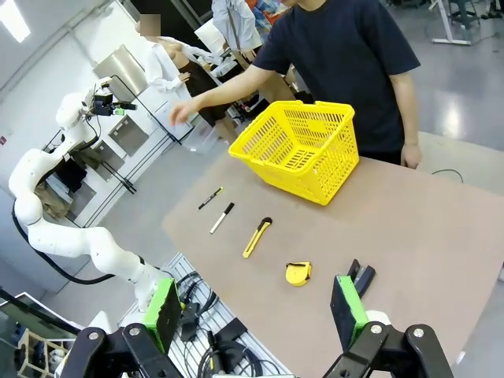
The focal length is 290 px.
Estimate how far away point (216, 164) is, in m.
1.312
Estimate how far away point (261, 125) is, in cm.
94.4
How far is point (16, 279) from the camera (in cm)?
313.5
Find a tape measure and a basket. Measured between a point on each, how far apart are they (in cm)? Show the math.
Tape measure: at (298, 273), depth ≈ 67.7 cm
Basket: at (300, 146), depth ≈ 101.4 cm
Offset across the image ≈ 37.6 cm
Depth offset = 101.4 − 67.7 = 33.7 cm
Straight-line distance = √(offset across the image² + depth offset²) = √(37.6² + 33.7²) = 50.5 cm
